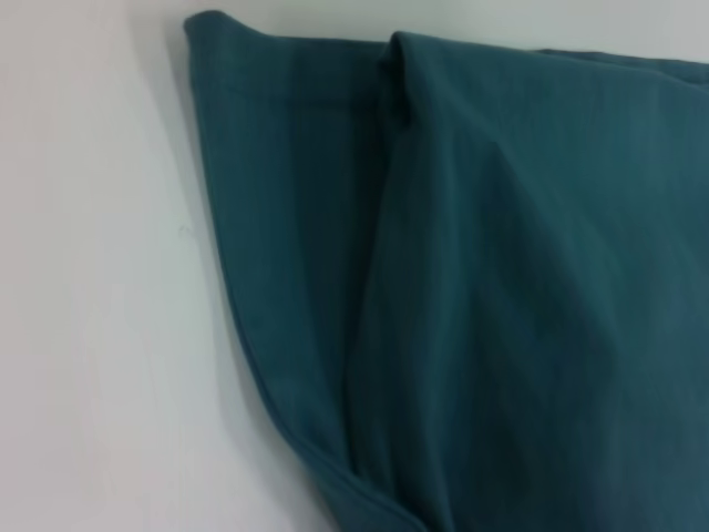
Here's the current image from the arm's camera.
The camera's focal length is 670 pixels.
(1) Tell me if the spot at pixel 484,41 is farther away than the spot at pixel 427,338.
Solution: Yep
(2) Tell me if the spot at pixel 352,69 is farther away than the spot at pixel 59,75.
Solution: Yep
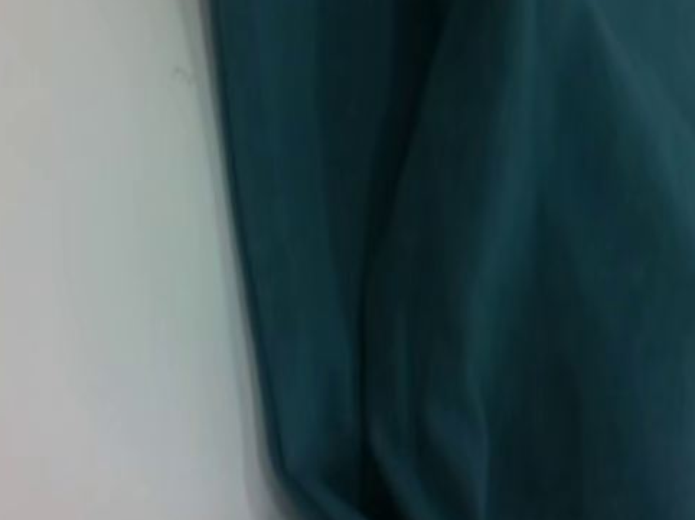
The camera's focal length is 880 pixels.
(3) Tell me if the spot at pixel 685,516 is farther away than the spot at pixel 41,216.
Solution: Yep
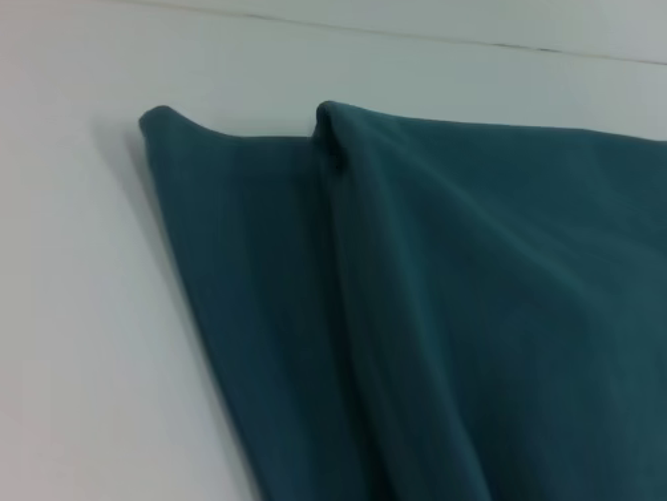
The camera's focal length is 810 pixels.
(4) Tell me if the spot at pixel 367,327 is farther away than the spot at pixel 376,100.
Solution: Nope
